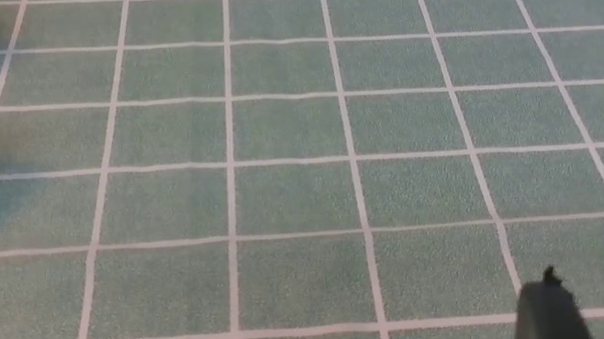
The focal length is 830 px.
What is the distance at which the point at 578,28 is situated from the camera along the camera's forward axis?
39.0cm

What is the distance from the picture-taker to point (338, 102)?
1.150ft

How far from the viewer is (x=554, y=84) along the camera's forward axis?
0.359 metres

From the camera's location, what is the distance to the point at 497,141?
1.090ft

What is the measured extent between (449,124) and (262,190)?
0.278 ft

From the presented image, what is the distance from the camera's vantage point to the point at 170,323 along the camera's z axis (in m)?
0.270

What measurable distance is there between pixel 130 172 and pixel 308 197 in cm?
6.9

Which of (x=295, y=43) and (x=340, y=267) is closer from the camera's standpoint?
(x=340, y=267)

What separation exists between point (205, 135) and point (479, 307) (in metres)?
0.129

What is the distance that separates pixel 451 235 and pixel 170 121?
0.124 meters

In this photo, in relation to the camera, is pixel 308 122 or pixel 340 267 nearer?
pixel 340 267

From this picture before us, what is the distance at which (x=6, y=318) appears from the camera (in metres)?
0.271

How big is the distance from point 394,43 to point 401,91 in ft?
0.114

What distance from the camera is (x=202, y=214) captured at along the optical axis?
30.3 centimetres

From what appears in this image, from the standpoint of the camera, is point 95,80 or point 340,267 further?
point 95,80

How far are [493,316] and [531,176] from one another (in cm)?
7.0

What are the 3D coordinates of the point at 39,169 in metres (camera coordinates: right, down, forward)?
(-0.100, 0.000, 0.320)

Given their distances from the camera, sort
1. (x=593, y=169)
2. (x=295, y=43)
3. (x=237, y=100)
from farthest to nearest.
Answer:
(x=295, y=43), (x=237, y=100), (x=593, y=169)

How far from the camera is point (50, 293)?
0.914 feet

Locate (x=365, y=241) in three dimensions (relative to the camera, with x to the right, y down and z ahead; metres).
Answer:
(0.023, 0.025, 0.295)

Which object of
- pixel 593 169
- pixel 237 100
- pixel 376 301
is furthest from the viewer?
pixel 237 100

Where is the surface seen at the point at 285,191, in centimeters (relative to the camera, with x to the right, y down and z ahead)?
(-0.6, 0.8, 31.2)

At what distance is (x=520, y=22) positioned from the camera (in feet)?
1.291
